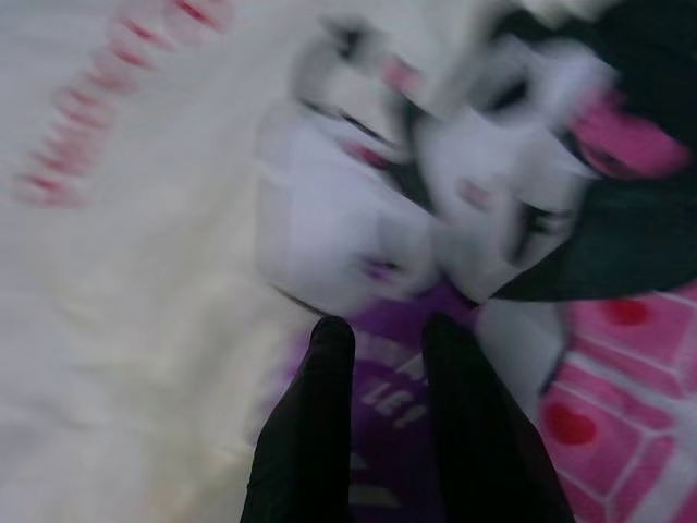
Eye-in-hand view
- Judging from the image, how far is the point at x=596, y=82 from the point at x=619, y=209 in cm? Leave out the unit.
= 3.7
- What distance separates the point at x=480, y=293 from the camera in cm? Leave out the unit.
= 11.9
- How far into the scene is the point at x=478, y=396, counting from the camera in cm? Leave out the unit.
= 7.2
- From where the camera stands, is the point at x=639, y=498 or the point at x=596, y=82 closer?
= point at x=639, y=498
- the depth at the point at x=623, y=394 in cm? Leave out the unit.
= 10.3
- Calculate the distance from the point at x=639, y=498 to the point at x=480, y=293. (in cm) Leave out the unit.
= 5.6
